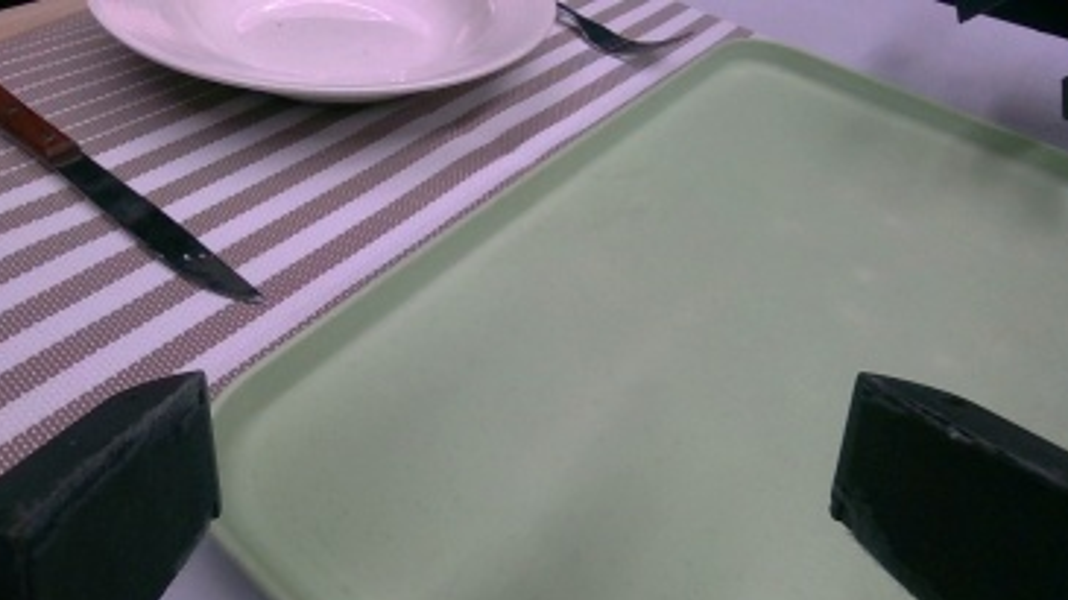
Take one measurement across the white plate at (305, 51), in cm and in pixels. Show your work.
Actual span ≈ 15.3 cm
Edge pixels: (136, 51), (531, 51)
Span in the image = 531 - 136 = 395 px
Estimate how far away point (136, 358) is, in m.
0.190
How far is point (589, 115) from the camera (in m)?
0.306
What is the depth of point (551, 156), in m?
0.252
